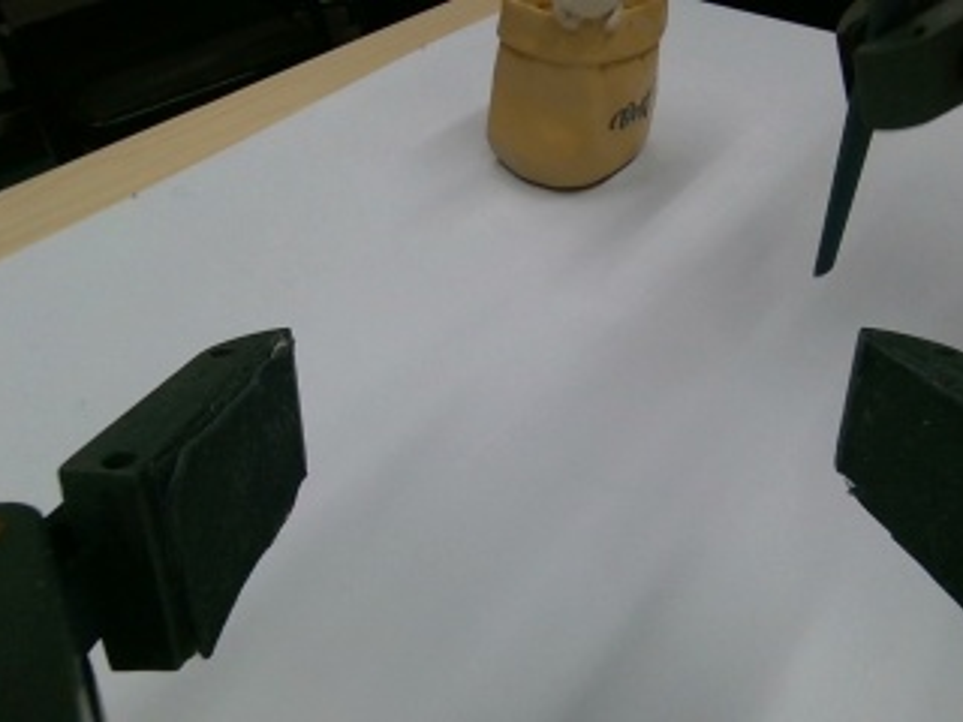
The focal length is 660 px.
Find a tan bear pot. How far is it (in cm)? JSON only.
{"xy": [573, 85], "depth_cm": 27.4}
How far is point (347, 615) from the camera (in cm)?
17.7
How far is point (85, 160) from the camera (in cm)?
37.7
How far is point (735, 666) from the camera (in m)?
0.167
